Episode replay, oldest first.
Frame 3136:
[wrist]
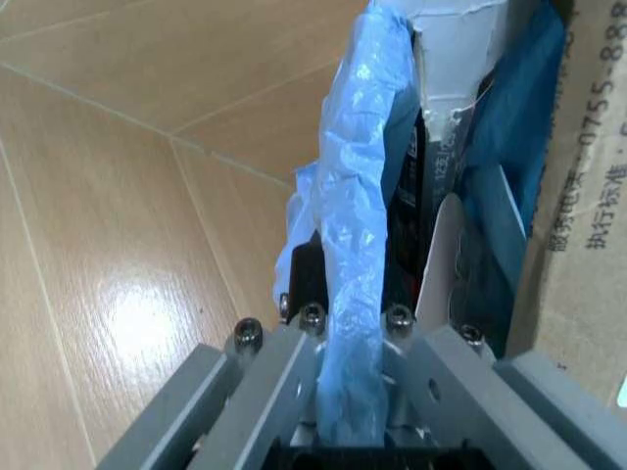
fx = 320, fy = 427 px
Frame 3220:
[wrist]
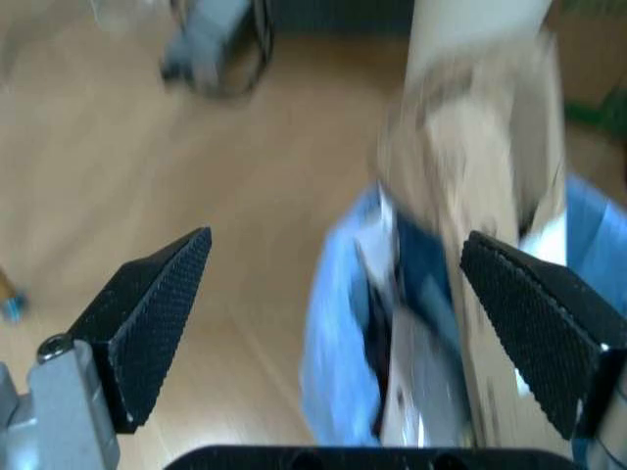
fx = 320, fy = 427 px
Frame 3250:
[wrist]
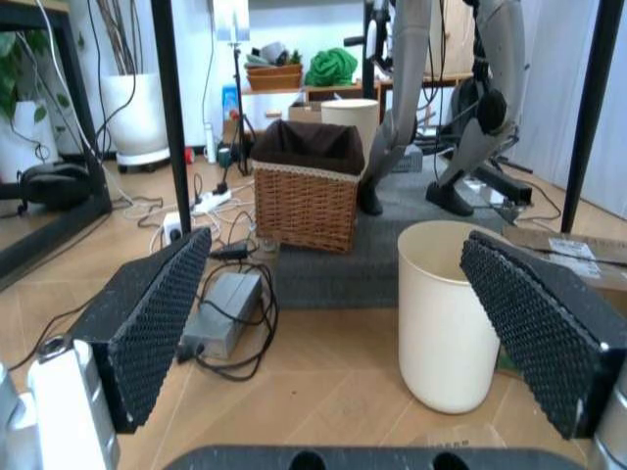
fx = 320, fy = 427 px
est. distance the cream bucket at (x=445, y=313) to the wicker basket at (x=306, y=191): 461 millimeters
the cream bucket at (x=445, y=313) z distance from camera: 567 millimeters
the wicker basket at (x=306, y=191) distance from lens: 897 millimeters
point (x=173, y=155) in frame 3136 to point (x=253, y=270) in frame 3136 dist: 123 millimeters
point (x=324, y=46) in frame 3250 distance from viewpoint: 2343 millimeters
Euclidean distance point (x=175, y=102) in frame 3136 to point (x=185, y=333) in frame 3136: 188 millimeters
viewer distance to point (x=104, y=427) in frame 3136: 257 millimeters
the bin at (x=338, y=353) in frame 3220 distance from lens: 194 millimeters
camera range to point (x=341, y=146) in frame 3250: 1231 millimeters
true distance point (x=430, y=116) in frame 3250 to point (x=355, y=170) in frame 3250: 1554 millimeters
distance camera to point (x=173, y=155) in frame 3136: 329 millimeters
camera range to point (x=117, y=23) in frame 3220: 935 millimeters
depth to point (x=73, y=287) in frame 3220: 504 millimeters
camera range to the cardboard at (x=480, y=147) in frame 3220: 175 millimeters
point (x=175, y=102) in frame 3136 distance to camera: 345 millimeters
